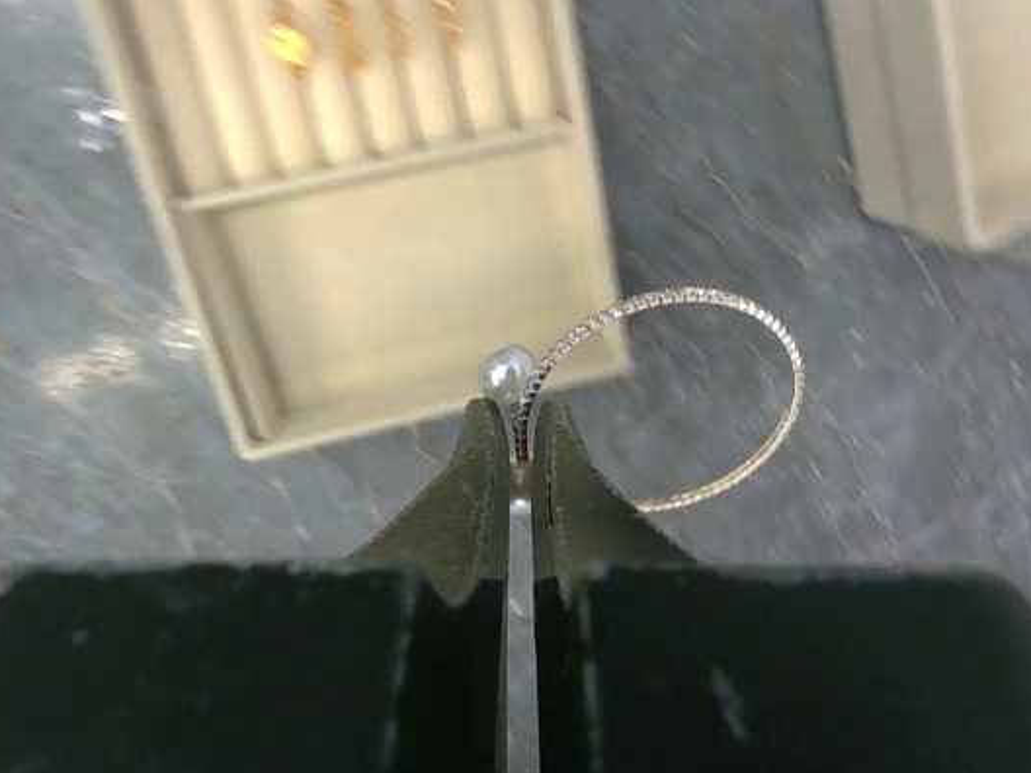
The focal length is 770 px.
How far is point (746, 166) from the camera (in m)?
0.28
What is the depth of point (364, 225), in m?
0.26
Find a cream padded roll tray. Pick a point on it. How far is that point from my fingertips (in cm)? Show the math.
Where the fingertips would meet: at (527, 419), depth: about 14.9 cm
Cream padded roll tray: at (334, 26), depth: about 22.9 cm
Ahead = object depth - fingertip depth = 22.9 - 14.9 = 8.0 cm
Right of the fingertips: about -5.9 cm
Down from the fingertips: about -10.7 cm
Straight-line distance = sqrt(ahead^2 + right^2 + down^2) = sqrt(8.0^2 + (-5.9)^2 + (-10.7)^2) = 14.6 cm
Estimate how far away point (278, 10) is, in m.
0.23
